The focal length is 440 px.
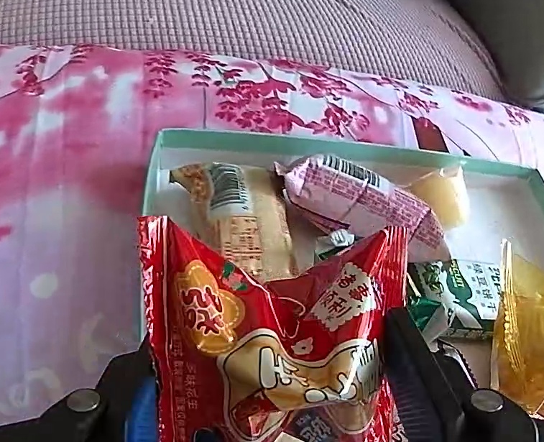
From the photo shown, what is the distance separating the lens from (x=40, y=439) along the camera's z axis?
65 millimetres

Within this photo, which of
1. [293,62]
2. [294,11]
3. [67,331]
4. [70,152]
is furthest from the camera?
[294,11]

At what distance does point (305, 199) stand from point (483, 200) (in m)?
0.173

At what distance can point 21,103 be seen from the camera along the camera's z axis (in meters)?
0.251

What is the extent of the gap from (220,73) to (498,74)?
0.358 metres

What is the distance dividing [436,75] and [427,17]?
0.096 meters

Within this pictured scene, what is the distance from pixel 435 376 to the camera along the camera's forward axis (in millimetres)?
83

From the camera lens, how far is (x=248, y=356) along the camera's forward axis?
0.310 feet

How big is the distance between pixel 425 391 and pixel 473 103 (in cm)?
38.1

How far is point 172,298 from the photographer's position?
0.328 ft

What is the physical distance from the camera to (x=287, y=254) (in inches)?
7.37

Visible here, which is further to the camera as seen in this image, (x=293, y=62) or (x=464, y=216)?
(x=293, y=62)

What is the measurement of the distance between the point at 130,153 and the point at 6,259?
97mm

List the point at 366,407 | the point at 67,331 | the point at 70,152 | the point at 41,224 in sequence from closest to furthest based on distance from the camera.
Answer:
the point at 366,407, the point at 67,331, the point at 41,224, the point at 70,152

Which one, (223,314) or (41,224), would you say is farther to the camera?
(41,224)

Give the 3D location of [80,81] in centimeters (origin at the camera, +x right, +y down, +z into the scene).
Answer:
(-13.3, -9.5, 27.3)

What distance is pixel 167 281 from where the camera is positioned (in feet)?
0.332

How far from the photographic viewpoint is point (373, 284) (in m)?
0.112

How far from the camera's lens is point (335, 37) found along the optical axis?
39.0 centimetres

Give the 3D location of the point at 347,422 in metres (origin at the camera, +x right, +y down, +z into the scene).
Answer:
(0.018, 0.049, 0.098)

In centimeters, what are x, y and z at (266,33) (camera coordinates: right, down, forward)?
(-0.5, -16.6, 36.7)

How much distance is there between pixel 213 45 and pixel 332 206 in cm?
20.8

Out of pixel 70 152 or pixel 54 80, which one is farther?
pixel 54 80
